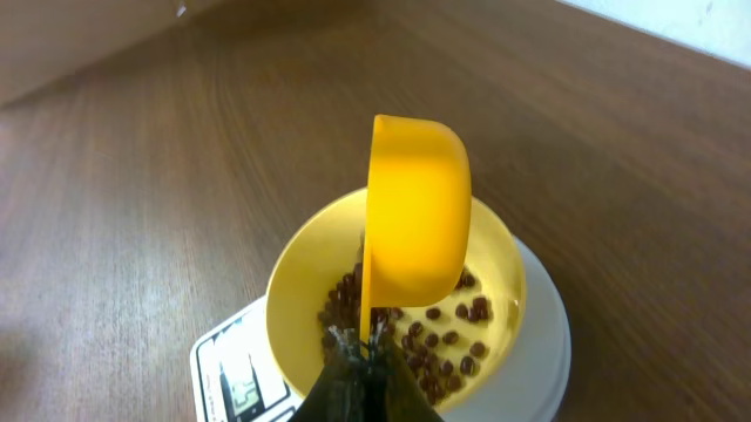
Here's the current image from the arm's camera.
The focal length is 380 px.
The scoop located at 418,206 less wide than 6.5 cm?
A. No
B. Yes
B
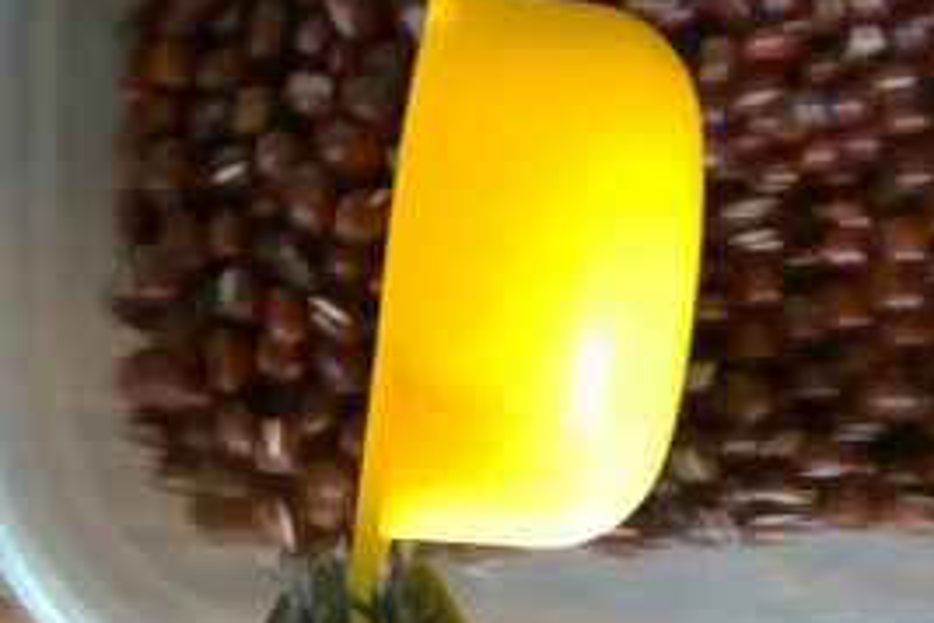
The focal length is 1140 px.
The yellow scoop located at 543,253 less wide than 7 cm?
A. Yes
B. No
A
